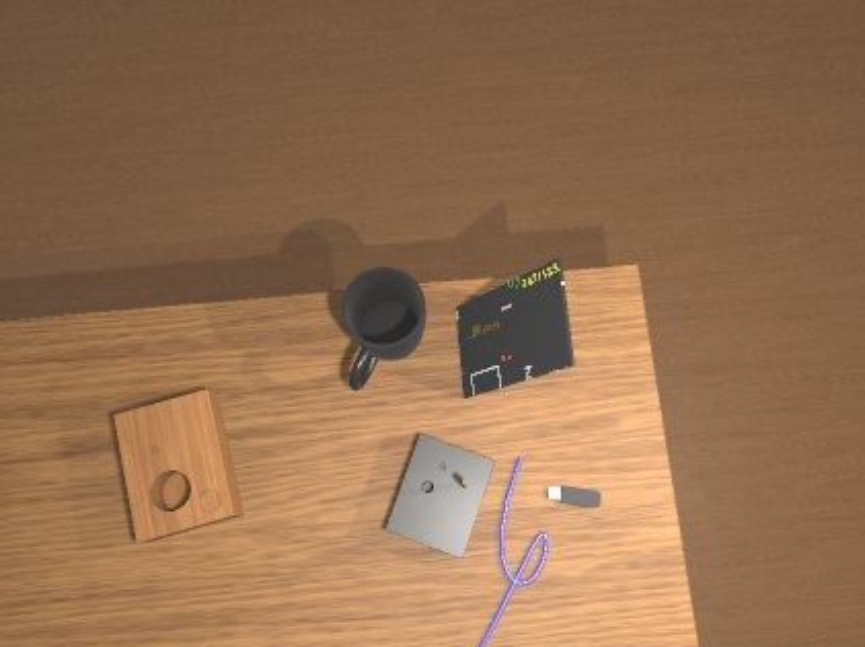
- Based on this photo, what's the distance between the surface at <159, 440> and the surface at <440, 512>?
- 28 cm
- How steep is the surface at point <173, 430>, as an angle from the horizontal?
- 0 deg
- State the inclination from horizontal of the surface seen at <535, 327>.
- 56 deg
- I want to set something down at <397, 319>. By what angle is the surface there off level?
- 0 deg
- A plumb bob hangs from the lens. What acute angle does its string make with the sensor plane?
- 75 deg
